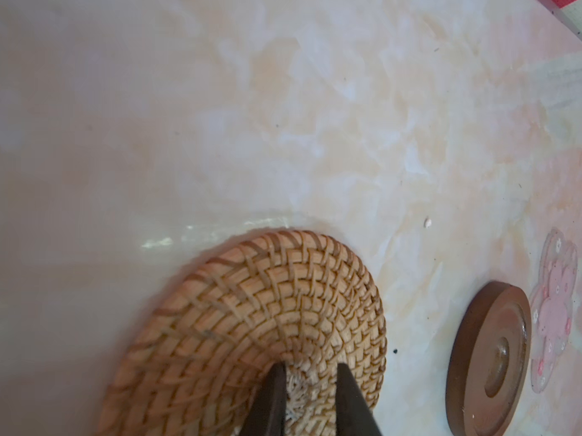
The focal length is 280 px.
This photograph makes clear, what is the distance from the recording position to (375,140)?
0.120 meters

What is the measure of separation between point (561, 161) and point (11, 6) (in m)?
0.375

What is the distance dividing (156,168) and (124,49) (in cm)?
2.8

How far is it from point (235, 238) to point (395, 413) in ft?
0.417

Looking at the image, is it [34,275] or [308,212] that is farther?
[308,212]

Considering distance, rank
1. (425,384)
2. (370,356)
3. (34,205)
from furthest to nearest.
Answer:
(425,384) > (370,356) > (34,205)

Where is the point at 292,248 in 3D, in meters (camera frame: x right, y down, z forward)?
(0.001, 0.010, 0.098)

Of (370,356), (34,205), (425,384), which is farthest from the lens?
(425,384)

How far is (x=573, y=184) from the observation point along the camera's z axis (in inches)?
11.08

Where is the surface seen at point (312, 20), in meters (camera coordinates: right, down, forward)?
(0.008, -0.066, 0.099)

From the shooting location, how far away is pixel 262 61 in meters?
0.091

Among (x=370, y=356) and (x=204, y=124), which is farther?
(x=370, y=356)

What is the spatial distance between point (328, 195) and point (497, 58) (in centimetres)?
16.0

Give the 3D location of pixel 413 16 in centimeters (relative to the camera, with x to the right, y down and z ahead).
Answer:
(5.7, -8.8, 12.6)

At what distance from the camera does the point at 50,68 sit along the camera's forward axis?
6.6cm

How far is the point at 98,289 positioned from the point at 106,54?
2.12 inches

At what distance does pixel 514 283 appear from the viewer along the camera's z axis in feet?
0.713

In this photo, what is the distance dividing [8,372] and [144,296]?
0.094 feet

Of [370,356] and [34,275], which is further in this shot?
[370,356]

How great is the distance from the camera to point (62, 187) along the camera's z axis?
0.069 meters

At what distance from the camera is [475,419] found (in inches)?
7.00

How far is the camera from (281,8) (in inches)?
3.65

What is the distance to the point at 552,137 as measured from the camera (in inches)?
9.33
